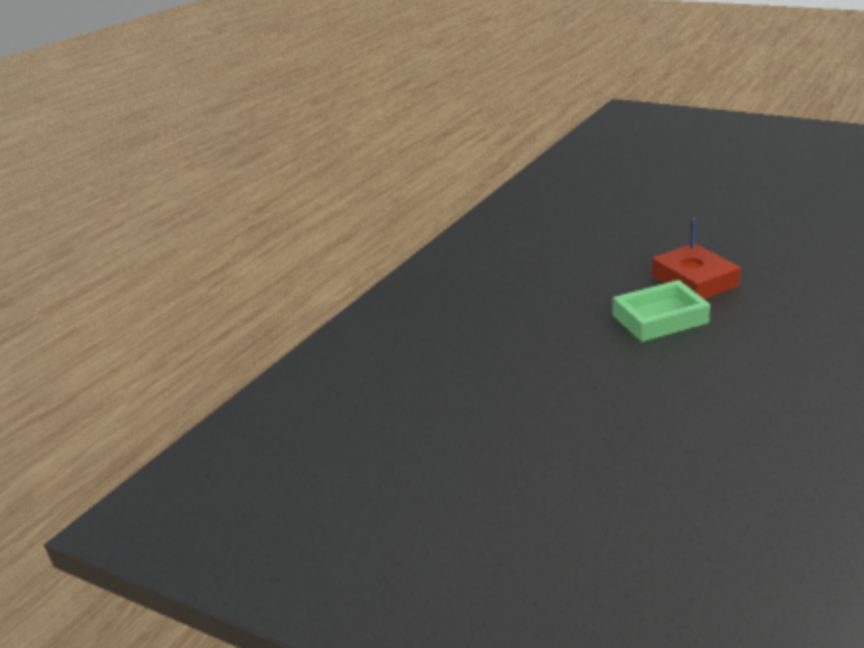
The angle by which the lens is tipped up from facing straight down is 60 degrees.
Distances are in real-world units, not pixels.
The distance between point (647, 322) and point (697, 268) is 13.4 cm.
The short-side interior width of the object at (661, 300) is 4.7 cm.
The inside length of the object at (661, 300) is 6.9 cm.
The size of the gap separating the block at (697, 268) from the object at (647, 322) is 1.1 cm.
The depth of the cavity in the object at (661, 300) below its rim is 1.5 cm.
